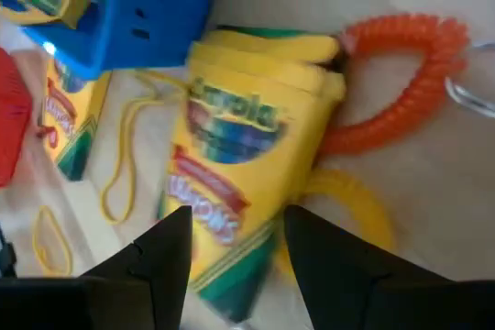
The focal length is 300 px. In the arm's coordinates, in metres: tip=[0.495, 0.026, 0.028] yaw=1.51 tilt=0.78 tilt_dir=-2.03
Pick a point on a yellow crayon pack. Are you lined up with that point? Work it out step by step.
Yellow crayon pack: pixel (241, 187)
Going straight down, the gripper lands at: (244, 214)
Error right in the image: about -0.001 m
Error up in the image: about 0.011 m
Image right, in the arm's axes = (cos(yaw), sin(yaw)) = (cos(1.51), sin(1.51)) = (0.061, 0.998)
Image up, in the arm's axes = (-sin(yaw), cos(yaw)) = (-0.998, 0.061)
Move = error right * image right + error up * image up = -0.001 * (0.061, 0.998) + 0.011 * (-0.998, 0.061) = (-0.011, 0.000) m
New position = tip + move = (0.495, 0.026) + (-0.011, 0.000) = (0.484, 0.026) m
Length of the move = sqrt((-0.011)^2 + 0.000^2) = 0.011 m
Lined up (within 0.02 m)? 0.011 < 0.02, so yes
